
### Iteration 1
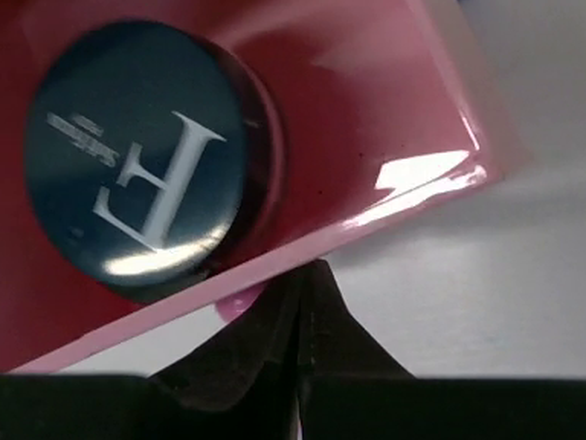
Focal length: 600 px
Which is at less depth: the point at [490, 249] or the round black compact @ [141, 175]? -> The round black compact @ [141, 175]

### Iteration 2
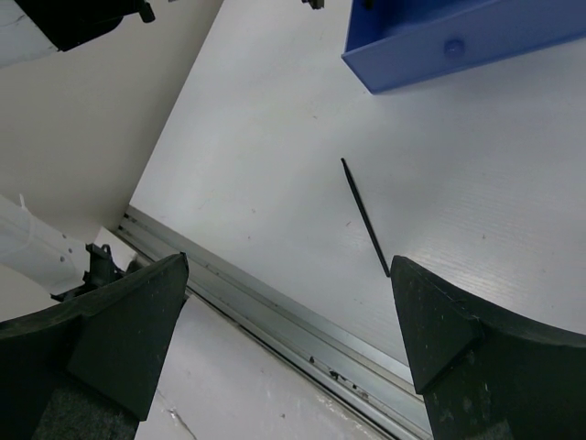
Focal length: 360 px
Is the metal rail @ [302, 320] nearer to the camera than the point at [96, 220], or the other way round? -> The metal rail @ [302, 320]
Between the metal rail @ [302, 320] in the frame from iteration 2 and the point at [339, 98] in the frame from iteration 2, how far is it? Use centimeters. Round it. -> 30 centimetres

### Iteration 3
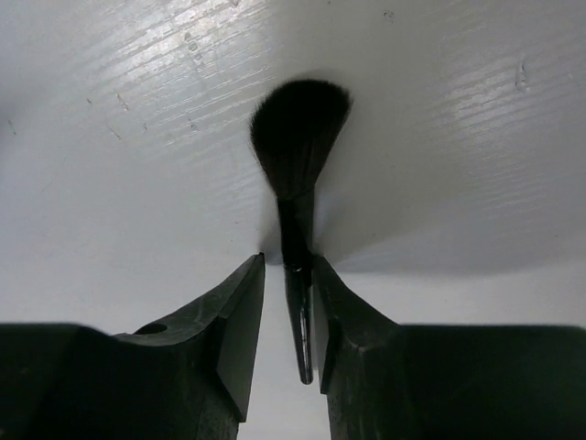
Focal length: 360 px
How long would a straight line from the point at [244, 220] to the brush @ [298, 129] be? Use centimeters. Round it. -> 5 centimetres
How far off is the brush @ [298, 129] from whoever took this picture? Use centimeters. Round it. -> 10 centimetres
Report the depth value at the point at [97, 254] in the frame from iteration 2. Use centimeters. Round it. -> 52 centimetres
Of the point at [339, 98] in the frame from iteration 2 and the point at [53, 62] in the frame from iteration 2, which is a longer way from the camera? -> The point at [53, 62] in the frame from iteration 2
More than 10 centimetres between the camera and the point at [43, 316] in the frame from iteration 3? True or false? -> True
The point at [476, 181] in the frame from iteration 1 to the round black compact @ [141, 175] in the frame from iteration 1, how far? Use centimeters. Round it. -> 8 centimetres
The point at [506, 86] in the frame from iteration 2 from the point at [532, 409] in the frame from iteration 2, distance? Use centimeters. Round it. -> 37 centimetres
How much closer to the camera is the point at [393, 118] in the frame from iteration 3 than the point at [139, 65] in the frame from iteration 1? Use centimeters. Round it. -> 4 centimetres
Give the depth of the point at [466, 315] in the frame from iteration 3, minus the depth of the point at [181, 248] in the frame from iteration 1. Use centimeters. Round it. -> 2 centimetres
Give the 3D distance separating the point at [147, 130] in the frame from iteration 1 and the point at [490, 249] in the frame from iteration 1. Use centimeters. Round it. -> 15 centimetres
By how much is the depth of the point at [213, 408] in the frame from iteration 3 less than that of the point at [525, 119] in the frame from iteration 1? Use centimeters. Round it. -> 16 centimetres
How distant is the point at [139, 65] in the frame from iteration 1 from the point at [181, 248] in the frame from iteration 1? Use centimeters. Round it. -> 4 centimetres
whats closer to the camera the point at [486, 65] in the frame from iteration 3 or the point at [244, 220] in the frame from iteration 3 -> The point at [486, 65] in the frame from iteration 3
